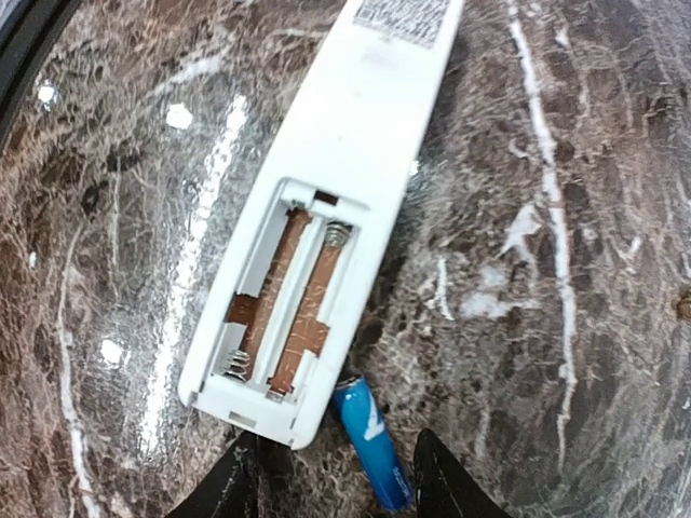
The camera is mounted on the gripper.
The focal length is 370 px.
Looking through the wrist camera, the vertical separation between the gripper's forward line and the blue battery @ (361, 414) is 1cm up.
